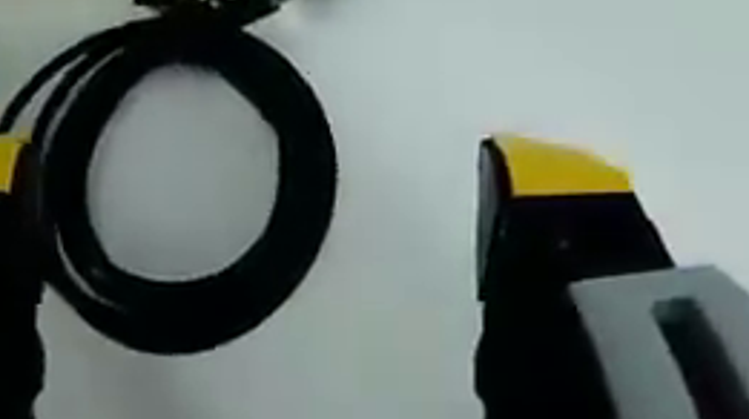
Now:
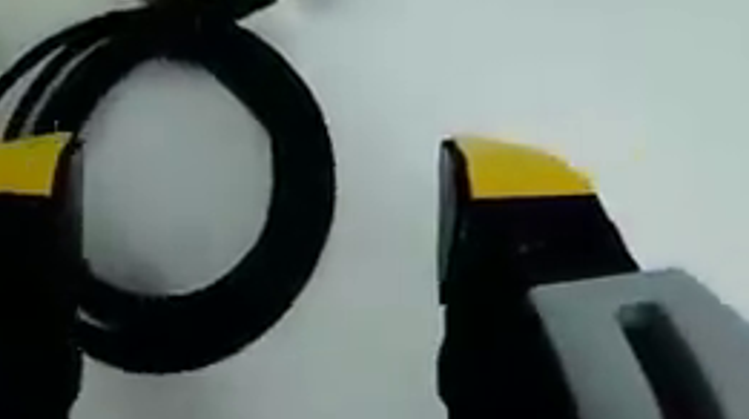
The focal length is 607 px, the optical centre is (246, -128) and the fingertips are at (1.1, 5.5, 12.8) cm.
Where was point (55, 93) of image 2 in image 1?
[77, 98]
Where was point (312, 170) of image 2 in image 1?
[316, 166]
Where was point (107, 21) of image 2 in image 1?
[123, 31]
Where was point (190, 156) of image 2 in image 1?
[202, 154]
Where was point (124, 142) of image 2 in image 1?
[140, 141]
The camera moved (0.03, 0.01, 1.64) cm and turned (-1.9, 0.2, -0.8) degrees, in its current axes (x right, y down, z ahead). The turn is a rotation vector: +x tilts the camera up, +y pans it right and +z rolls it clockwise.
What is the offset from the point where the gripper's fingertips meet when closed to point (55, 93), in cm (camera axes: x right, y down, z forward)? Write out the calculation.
Same point in image 1: (77, 98)
Lens distortion: large, but it mostly cancels out here
Without the rotation = (77, 98) rotated by (1.9, -0.2, 0.8) degrees = (74, 73)
Parallax in y = 73 - 93 = -20 px
Pixels from centre = 73 - (-128) = 201 px
Depth = (focal length * move down - pixels from centre * move ahead) / parallax = (607 * 0.01 - 201 * 1.64) / (-20) = (6.07 - 329.64) / (-20) = -323.57 / (-20) = 16.2 cm
Right of the camera ~ -5.5 cm
Down from the camera ~ 6.4 cm
Offset = (right, down, depth) - fingertips = (-5.5, 6.4, 16.2) - (1.1, 5.5, 12.8) = (-6.6, 0.9, 3.4) cm
Between the fingers? no
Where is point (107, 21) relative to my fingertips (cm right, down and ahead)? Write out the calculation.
Same point in image 1: (123, 31)
Lens distortion: small
Without the rotation = (123, 31) rotated by (1.9, -0.2, 0.8) degrees = (120, 8)
Parallax in x = 120 - 107 = 13 px
Pixels from centre = 120 - 246 = -126 px
Depth = (focal length * move right - pixels from centre * move ahead) / parallax = (607 * 0.03 - (-126) * 1.64) / 13 = (18.21 - (-206.64)) / 13 = 224.85 / 13 = 17.3 cm
Right of the camera ~ -4.1 cm
Down from the camera ~ 4.4 cm
Offset = (right, down, depth) - fingertips = (-4.1, 4.4, 17.3) - (1.1, 5.5, 12.8) = (-5.2, -1.1, 4.5) cm
Between the fingers? no
